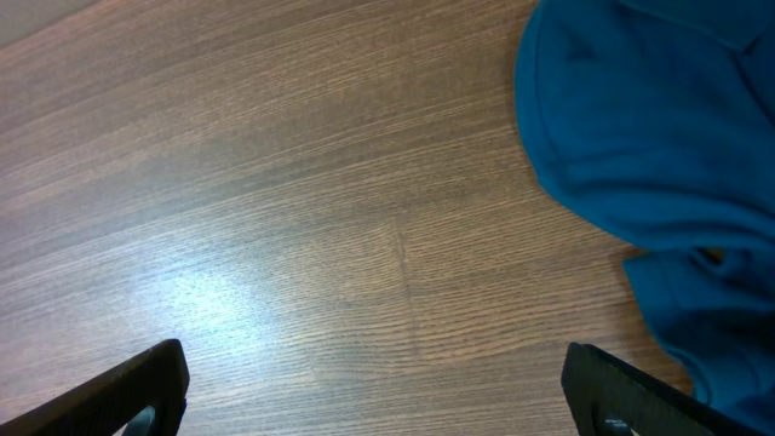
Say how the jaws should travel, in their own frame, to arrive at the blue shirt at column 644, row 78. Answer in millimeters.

Right: 152 mm; up: 50 mm; forward: 171 mm

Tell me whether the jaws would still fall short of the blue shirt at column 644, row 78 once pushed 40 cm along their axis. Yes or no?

No

